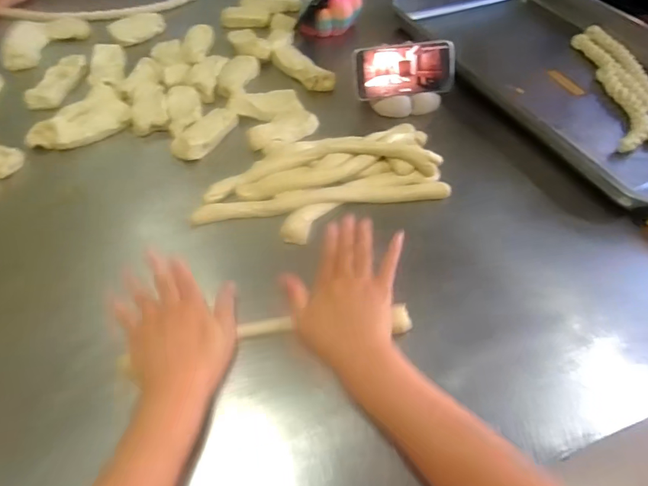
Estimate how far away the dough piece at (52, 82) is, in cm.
68.2
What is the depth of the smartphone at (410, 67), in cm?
65.5
